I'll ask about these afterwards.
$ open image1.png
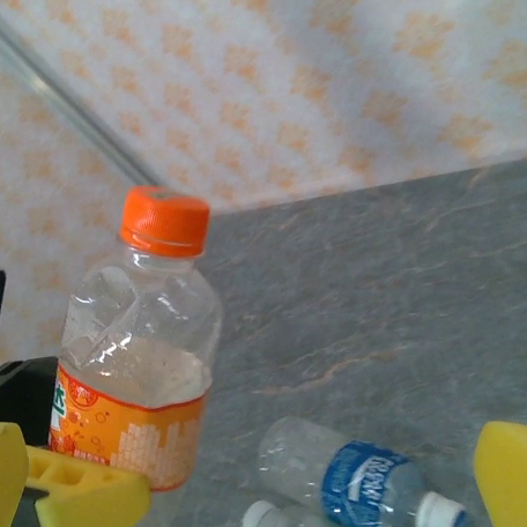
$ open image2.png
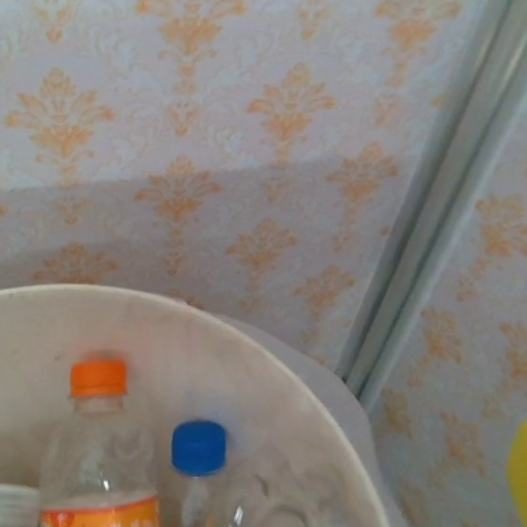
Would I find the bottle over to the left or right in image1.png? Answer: right
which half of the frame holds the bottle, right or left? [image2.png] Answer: left
